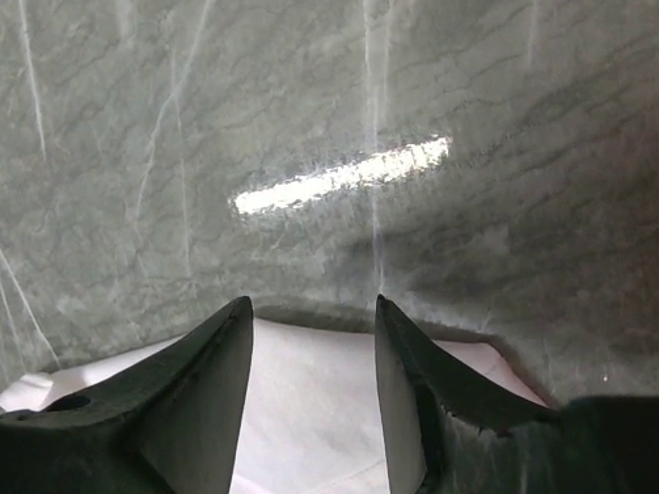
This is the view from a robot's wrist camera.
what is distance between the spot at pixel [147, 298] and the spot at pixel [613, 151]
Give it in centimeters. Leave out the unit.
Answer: 17.5
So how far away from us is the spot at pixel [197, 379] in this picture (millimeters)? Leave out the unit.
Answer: 91
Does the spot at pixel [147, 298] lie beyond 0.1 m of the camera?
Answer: Yes.
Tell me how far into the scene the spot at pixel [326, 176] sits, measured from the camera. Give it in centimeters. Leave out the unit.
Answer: 16.2
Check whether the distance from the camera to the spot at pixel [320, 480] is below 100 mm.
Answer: No.
